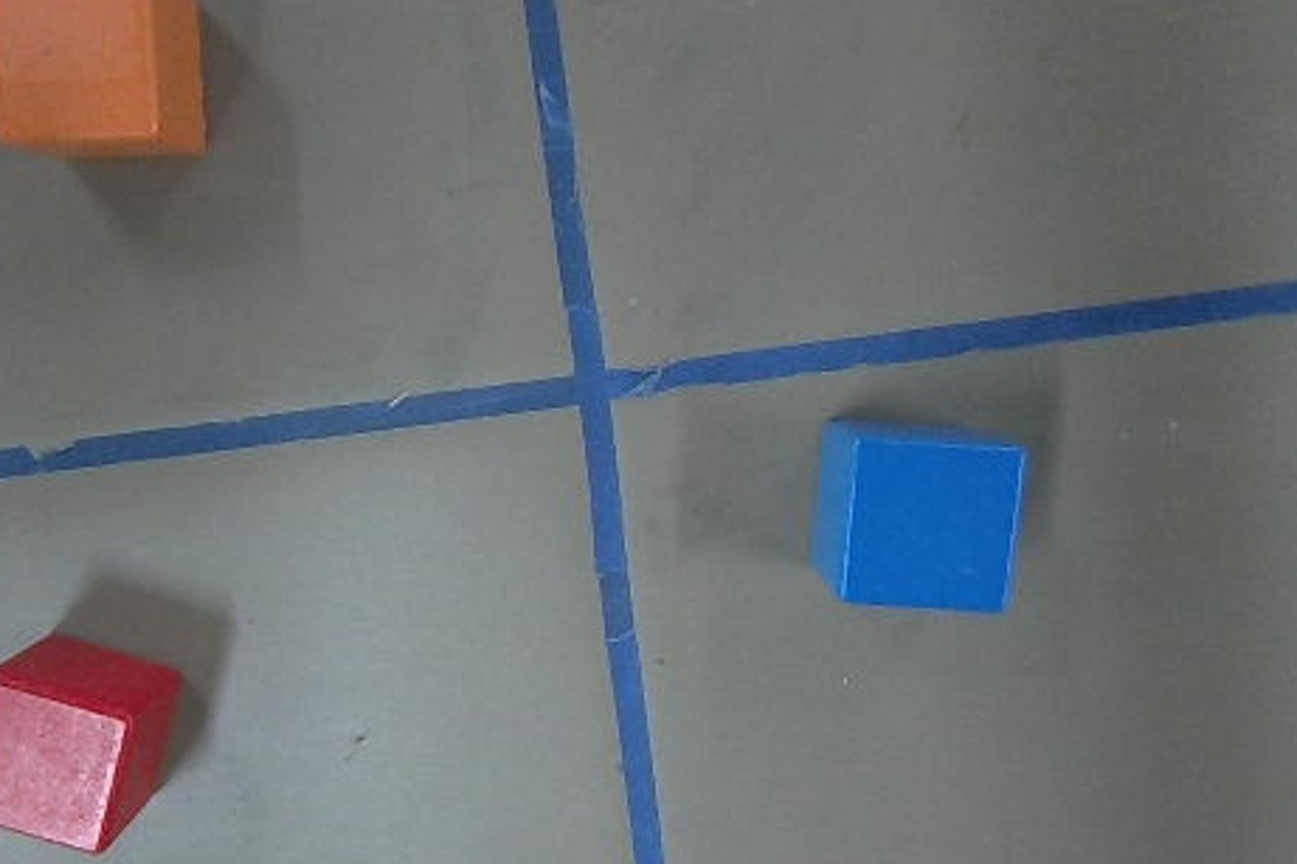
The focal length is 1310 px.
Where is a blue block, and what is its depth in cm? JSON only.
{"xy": [915, 530], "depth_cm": 37.2}
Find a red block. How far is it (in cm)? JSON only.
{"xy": [71, 716], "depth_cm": 40.1}
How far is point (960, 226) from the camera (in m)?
0.409
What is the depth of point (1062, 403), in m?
0.415
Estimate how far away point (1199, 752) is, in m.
0.430
